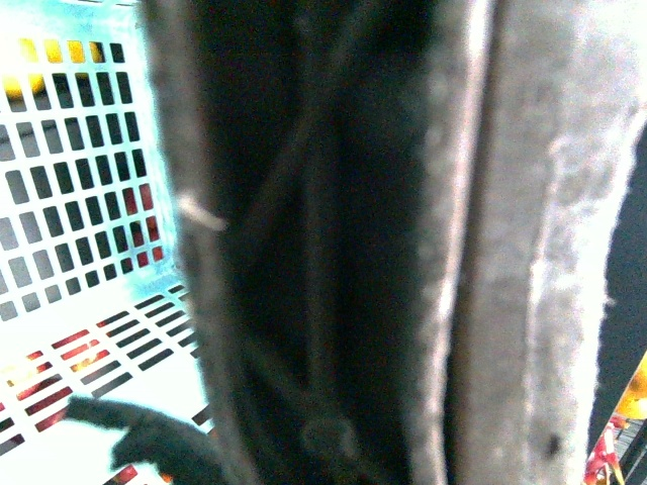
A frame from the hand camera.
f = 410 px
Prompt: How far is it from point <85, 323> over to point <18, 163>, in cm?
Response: around 12.1 cm

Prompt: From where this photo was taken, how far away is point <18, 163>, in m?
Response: around 0.253 m

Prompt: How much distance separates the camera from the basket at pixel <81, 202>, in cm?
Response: around 28.6 cm

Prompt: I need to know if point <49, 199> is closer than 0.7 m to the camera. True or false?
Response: true

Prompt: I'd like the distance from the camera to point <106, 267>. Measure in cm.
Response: around 31.2 cm

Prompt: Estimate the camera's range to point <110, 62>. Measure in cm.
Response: around 27.4 cm

